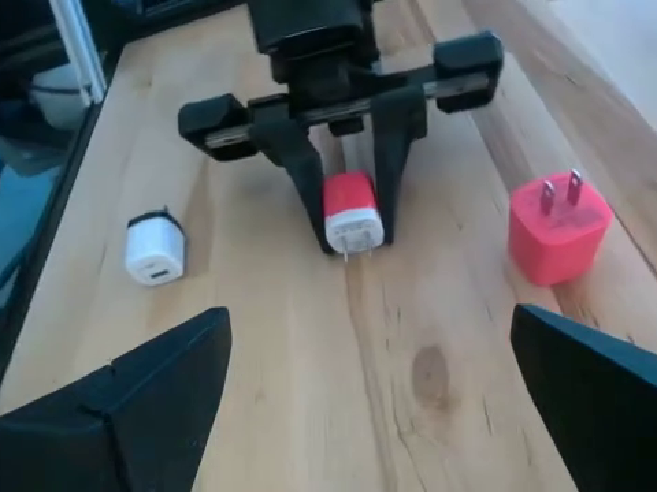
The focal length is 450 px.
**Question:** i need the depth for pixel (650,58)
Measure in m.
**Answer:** 0.276 meters

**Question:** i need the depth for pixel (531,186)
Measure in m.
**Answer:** 0.198 meters

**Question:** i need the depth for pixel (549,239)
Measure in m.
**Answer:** 0.183 meters

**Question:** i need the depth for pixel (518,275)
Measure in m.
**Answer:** 0.217 meters

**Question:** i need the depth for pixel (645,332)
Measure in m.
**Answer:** 0.186 meters

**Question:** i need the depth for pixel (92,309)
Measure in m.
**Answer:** 0.284 meters

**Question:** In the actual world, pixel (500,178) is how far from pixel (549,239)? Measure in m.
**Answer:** 0.081 meters

